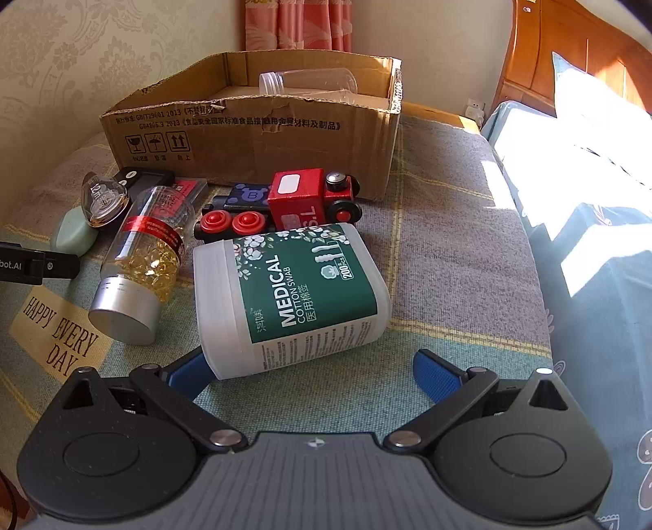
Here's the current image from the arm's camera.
Estimate how far from the lens the white cotton swab box at pixel 294,297 is.
Options: 126 millimeters | 67 millimeters | 19 millimeters | 35 millimeters
Answer: 126 millimeters
the depth at the spot at 164,351?
Options: 76 millimeters | 153 millimeters
Answer: 153 millimeters
distance camera the open cardboard box at pixel 253,135
Options: 70 millimeters | 324 millimeters | 117 millimeters | 195 millimeters
Answer: 195 millimeters
